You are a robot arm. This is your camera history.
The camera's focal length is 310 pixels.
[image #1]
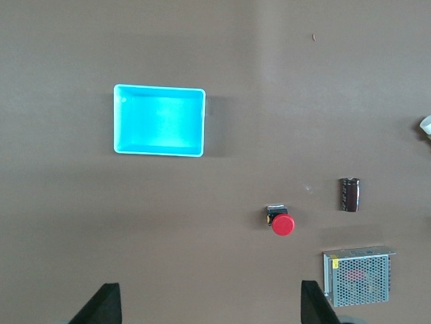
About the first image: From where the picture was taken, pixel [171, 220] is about 23.2 in away.
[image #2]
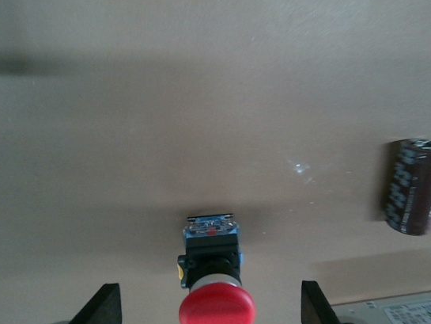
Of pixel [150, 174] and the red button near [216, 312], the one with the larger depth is pixel [150, 174].
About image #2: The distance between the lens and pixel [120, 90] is 7.1 in.
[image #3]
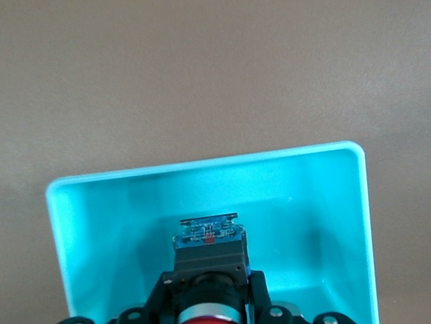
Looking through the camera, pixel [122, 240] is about 7.9 in away.
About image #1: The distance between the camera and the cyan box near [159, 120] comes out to 22.3 in.
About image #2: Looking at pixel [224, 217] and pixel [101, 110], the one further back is pixel [224, 217].
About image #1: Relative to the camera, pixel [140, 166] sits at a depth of 22.7 in.
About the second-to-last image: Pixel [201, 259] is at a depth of 7.1 in.
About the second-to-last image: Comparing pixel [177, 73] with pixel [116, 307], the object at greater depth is pixel [177, 73].
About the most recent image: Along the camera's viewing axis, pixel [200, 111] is 8.0 in out.
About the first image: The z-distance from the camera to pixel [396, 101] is 22.0 in.
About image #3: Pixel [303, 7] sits 7.6 in from the camera.
